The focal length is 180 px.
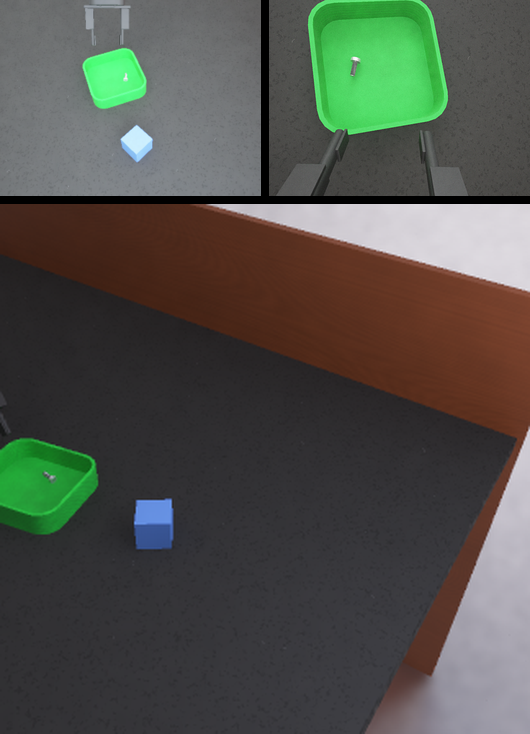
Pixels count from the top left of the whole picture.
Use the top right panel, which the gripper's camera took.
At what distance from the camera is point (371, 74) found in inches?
8.35

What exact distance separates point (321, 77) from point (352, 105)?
1.79 inches

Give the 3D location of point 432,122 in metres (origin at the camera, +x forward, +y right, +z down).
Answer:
(0.220, 0.041, 0.030)

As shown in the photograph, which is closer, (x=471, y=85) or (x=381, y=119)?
(x=381, y=119)

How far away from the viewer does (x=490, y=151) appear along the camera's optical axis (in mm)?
227

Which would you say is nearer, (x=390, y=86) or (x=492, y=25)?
(x=390, y=86)

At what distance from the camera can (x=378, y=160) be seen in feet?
0.664

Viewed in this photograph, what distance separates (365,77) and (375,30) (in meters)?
0.061

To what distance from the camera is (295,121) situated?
0.635 feet

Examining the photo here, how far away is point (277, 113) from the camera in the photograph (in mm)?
192

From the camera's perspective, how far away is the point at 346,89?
20.5cm

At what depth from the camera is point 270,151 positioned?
0.185 metres

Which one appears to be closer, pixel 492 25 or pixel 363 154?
pixel 363 154

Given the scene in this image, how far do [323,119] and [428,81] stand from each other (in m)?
0.128

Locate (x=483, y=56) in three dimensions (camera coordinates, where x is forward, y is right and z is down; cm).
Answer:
(24.5, 11.7, -5.8)

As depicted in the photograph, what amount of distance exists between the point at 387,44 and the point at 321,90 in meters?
0.097

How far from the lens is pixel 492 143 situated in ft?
0.751
